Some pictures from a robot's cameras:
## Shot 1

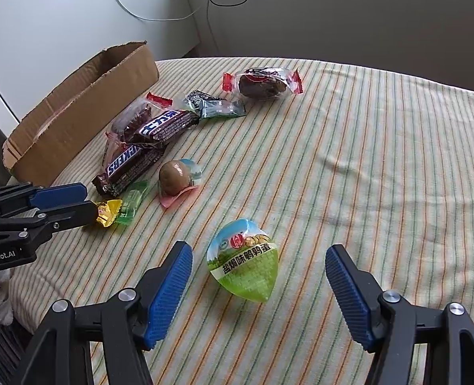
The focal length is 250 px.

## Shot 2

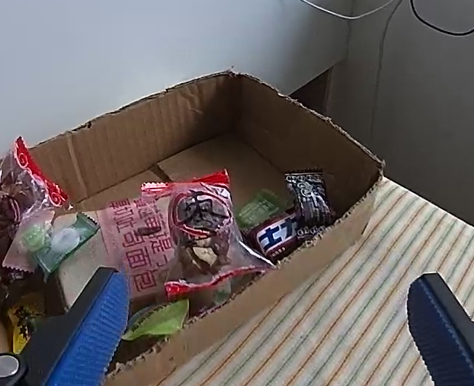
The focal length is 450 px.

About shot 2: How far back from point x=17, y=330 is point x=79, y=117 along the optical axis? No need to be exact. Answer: Approximately 16 cm
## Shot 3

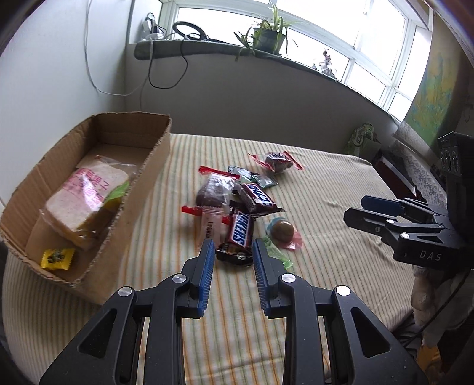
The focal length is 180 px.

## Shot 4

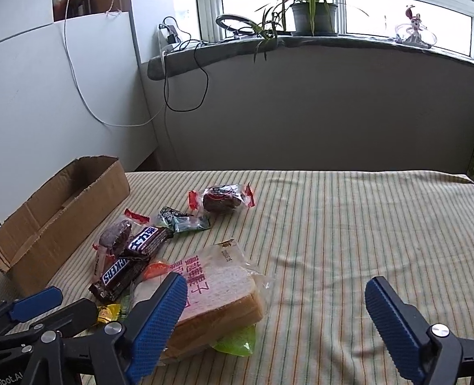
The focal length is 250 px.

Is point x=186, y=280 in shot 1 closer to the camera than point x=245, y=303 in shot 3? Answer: Yes
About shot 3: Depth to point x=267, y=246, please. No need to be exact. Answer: Approximately 20 cm
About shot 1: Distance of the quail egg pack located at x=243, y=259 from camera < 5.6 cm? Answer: No
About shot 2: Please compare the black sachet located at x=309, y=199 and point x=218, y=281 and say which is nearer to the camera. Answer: Point x=218, y=281
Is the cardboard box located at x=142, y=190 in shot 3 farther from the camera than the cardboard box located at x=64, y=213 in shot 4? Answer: No
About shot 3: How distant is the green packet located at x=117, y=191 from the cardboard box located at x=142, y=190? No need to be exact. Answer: Approximately 5 cm
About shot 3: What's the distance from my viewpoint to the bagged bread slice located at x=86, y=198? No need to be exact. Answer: Approximately 14 cm
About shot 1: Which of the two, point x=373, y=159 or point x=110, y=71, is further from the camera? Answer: Point x=110, y=71
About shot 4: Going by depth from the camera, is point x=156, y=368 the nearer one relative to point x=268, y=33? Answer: Yes
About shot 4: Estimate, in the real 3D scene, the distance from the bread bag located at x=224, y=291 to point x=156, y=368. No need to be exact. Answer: Approximately 10 cm
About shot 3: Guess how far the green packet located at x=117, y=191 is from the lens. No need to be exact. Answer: Approximately 13 cm
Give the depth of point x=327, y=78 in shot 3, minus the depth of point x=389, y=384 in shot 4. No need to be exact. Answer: 47 cm
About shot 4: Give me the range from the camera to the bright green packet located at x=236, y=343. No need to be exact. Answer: Approximately 16 cm
